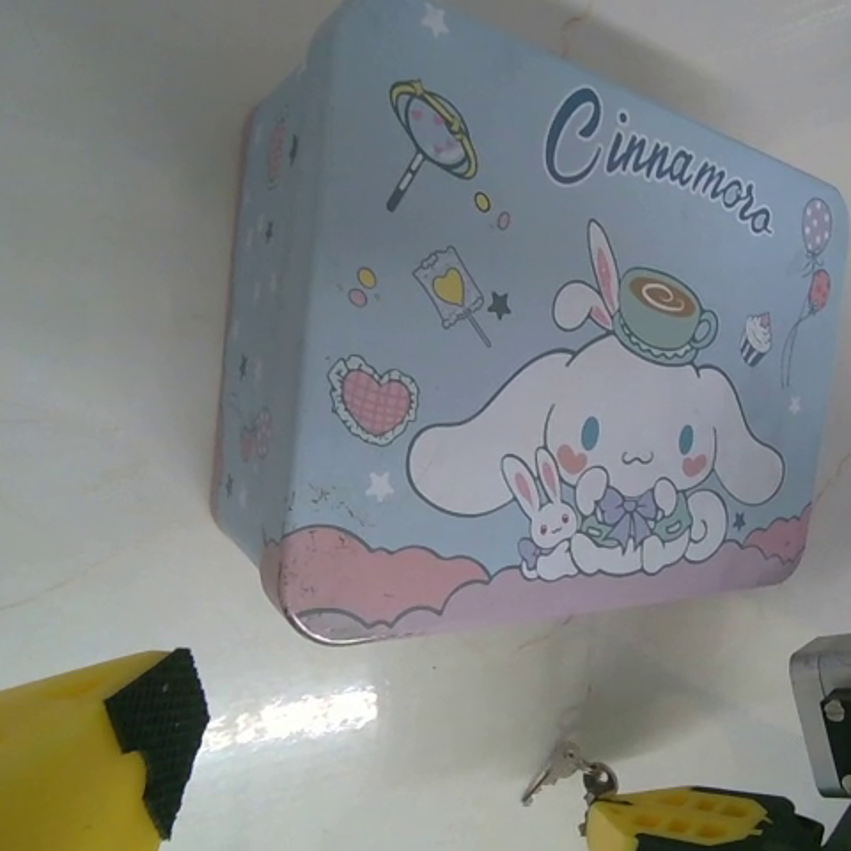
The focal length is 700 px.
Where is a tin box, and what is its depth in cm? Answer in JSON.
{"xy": [546, 337], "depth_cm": 16.0}
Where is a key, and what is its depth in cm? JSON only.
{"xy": [555, 773], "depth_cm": 27.9}
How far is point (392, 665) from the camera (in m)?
0.231
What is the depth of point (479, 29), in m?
0.141
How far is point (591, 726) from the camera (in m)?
0.289
